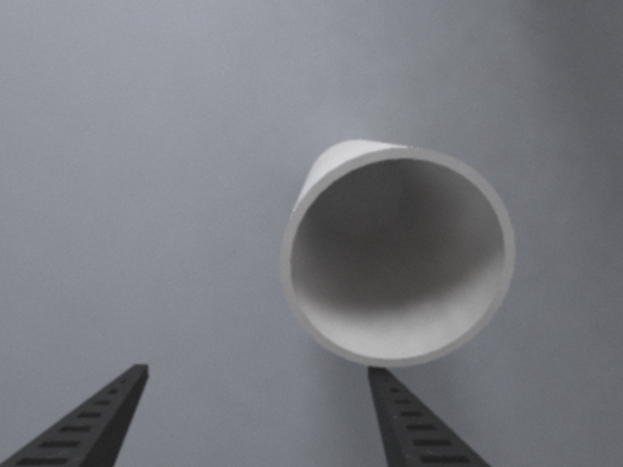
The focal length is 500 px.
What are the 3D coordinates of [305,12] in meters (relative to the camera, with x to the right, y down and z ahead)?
(-0.003, -0.096, 0.215)

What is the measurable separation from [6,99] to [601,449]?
358mm

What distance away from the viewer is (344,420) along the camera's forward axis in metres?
0.28

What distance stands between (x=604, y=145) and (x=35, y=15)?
26.4cm

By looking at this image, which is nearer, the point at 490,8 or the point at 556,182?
the point at 490,8

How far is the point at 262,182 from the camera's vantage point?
0.24m

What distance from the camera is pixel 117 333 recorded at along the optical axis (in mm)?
259

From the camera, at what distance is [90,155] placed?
230mm

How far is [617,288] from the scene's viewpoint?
261 millimetres

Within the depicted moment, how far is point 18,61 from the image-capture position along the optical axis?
0.709 ft

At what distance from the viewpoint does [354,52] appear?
0.725ft

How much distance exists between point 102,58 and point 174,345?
145 millimetres

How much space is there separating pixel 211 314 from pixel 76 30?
0.482ft

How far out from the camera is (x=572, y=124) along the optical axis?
0.23 m

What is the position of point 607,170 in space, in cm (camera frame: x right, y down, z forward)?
(14.0, -3.0, 24.2)

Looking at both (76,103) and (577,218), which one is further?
(577,218)
